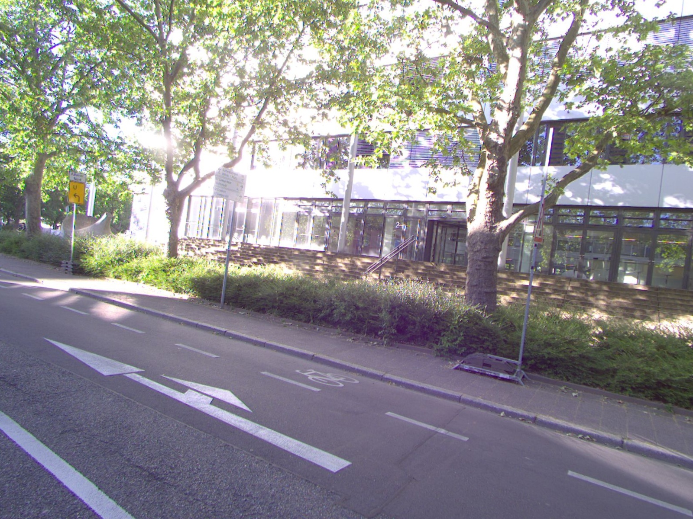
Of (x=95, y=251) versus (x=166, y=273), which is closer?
(x=166, y=273)

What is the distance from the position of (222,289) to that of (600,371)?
361 inches

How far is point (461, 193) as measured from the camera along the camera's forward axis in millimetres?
21537

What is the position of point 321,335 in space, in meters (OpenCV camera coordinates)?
(-0.56, 1.61, 9.36)

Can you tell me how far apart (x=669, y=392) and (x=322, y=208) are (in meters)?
26.8

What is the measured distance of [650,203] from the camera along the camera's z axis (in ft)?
56.7

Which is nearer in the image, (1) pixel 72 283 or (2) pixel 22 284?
(2) pixel 22 284

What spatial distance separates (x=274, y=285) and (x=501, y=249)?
616cm

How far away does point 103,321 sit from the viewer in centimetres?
825

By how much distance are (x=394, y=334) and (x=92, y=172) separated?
24208 millimetres

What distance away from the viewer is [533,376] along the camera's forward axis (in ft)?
24.0

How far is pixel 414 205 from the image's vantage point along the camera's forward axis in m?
26.7

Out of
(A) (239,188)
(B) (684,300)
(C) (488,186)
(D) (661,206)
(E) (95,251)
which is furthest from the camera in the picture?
(D) (661,206)

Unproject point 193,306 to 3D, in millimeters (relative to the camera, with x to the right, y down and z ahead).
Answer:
(-4008, 1201, 11219)

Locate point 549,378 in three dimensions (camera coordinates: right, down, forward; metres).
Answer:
(3.46, 1.96, 7.22)

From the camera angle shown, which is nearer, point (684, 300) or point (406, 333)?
point (406, 333)

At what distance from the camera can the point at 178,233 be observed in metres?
14.1

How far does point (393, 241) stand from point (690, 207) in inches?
526

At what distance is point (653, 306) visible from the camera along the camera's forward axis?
41.3ft

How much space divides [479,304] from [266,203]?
28170 millimetres

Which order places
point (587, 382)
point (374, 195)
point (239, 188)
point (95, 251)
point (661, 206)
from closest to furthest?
point (587, 382) → point (239, 188) → point (95, 251) → point (661, 206) → point (374, 195)

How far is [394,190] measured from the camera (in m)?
23.5

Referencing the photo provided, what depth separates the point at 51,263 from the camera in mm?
16695
